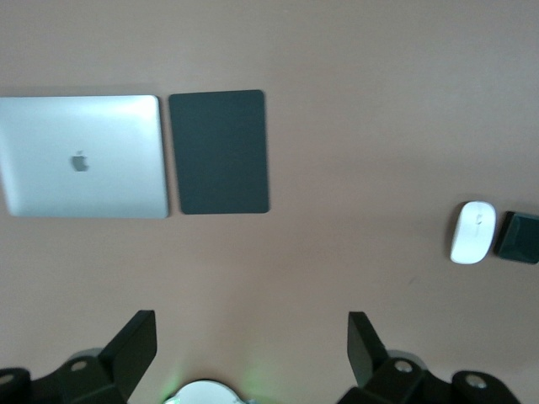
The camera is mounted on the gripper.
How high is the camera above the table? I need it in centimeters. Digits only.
55.9

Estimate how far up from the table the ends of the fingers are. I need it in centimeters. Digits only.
41.7

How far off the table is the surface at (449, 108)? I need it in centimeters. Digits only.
0.0

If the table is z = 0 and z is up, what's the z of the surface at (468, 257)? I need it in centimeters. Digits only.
1.9

